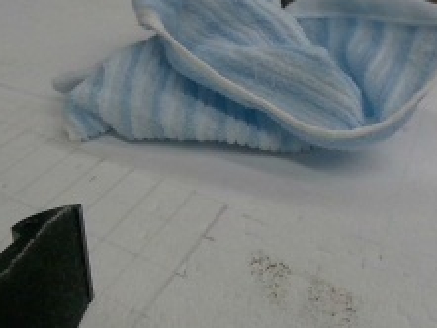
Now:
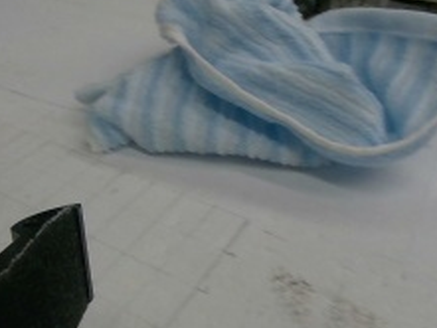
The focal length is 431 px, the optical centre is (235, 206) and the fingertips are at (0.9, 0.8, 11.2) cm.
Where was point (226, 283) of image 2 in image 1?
[204, 267]
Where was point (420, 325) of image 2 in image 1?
[396, 303]
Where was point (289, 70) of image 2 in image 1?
[266, 54]
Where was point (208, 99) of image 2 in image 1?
[186, 86]
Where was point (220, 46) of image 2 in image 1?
[197, 31]
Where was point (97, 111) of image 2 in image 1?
[75, 99]
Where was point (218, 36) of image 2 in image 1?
[195, 21]
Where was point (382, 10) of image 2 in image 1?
out of view
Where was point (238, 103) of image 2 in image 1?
[217, 89]
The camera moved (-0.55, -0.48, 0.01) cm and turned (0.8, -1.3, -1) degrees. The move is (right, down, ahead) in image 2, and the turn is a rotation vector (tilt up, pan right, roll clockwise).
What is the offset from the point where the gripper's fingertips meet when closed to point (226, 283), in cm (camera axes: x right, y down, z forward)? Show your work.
Match in image 1: (204, 267)
Lens distortion: small
With the camera's turn undone = (204, 267) rotated by (-0.8, 1.3, 1) degrees = (213, 273)
Parallax in x = 213 - 226 = -13 px
Pixels from centre = 213 - 235 = -22 px
Depth = (focal length * move right - pixels from centre * move ahead) / parallax = (431 * (-0.55) - (-22) * 0.01) / (-13) = (-237.05 - (-0.22)) / (-13) = -236.83 / (-13) = 18.2 cm
Right of the camera = (x - centre x) * depth / focal length = (226 - 235) * 18.2 / 431 = -0.4 cm
Down from the camera = (y - centre y) * depth / focal length = (283 - 206) * 18.2 / 431 = 3.3 cm
Offset = (right, down, depth) - fingertips = (-0.4, 3.3, 18.2) - (0.9, 0.8, 11.2) = (-1.3, 2.5, 7.0) cm
Would closing now pinch that exact spot? no
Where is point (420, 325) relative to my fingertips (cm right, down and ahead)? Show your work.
Match in image 1: (396, 303)
Lens distortion: small
With the camera's turn undone = (396, 303) rotated by (-0.8, 1.3, 1) degrees = (406, 313)
Parallax in x = 406 - 420 = -14 px
Pixels from centre = 406 - 235 = 171 px
Depth = (focal length * move right - pixels from centre * move ahead) / parallax = (431 * (-0.55) - 171 * 0.01) / (-14) = (-237.05 - 1.71) / (-14) = -238.76 / (-14) = 17.1 cm
Right of the camera = (x - centre x) * depth / focal length = (420 - 235) * 17.1 / 431 = 7.3 cm
Down from the camera = (y - centre y) * depth / focal length = (325 - 206) * 17.1 / 431 = 4.7 cm
Offset = (right, down, depth) - fingertips = (7.3, 4.7, 17.1) - (0.9, 0.8, 11.2) = (6.4, 3.9, 5.9) cm
Would closing now pinch that exact spot? no
